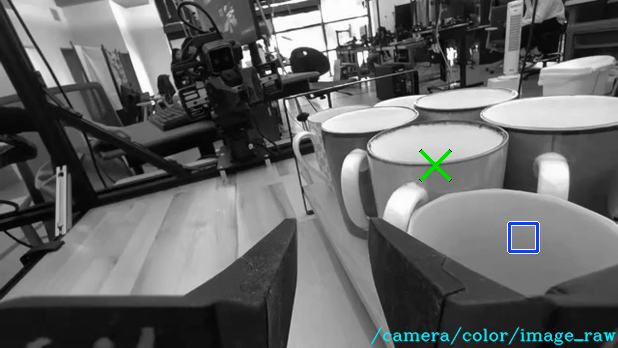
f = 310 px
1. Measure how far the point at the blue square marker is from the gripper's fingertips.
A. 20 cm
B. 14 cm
B. 14 cm
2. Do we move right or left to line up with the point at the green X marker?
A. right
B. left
A. right
